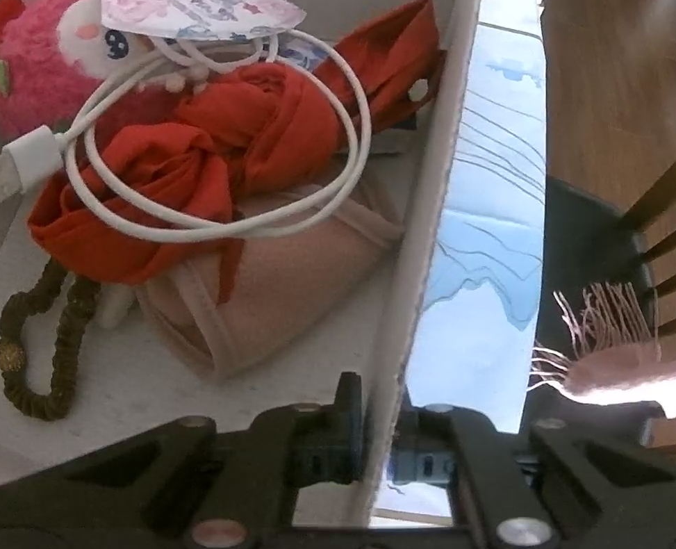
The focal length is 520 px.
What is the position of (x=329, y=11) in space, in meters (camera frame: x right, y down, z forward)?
(-0.006, -0.141, 0.255)

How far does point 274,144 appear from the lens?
16.9 cm

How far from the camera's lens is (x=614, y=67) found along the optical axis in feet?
4.182

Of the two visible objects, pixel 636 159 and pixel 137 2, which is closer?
pixel 137 2

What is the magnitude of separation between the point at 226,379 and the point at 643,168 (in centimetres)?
127.4

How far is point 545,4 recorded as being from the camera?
1364mm

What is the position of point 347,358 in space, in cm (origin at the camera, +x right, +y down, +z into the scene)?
(0.4, 3.4, 20.7)

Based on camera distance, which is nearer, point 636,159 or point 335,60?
point 335,60

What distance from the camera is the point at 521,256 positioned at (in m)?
0.238

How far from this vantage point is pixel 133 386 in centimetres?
20.1

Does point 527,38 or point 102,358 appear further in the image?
point 527,38

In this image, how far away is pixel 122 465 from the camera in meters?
0.073

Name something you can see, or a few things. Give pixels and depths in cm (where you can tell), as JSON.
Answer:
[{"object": "white USB cable", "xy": [162, 137]}, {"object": "floral face mask", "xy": [190, 5], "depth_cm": 16.5}, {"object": "pink plush toy", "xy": [37, 60], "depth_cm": 15.2}, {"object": "pink garment", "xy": [273, 290], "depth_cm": 18.7}, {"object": "box", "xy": [441, 151]}, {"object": "brown bead string", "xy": [51, 338]}]

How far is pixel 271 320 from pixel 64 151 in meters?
0.094

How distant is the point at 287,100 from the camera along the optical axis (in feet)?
0.547

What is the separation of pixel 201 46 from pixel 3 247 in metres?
0.143

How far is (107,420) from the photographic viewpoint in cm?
19.6

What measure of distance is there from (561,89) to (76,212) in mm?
1347
